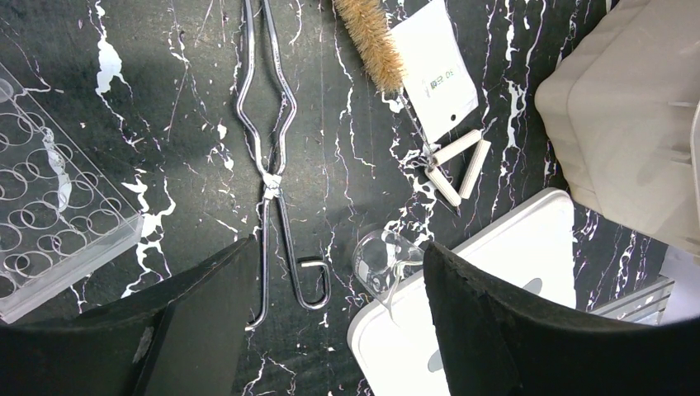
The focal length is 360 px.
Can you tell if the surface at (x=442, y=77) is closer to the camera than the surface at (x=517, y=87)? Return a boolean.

true

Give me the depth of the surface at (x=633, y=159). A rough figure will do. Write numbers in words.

eleven inches

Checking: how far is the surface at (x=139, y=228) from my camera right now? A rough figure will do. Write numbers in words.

nine inches

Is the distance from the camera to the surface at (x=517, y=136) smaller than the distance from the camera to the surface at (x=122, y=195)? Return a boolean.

false

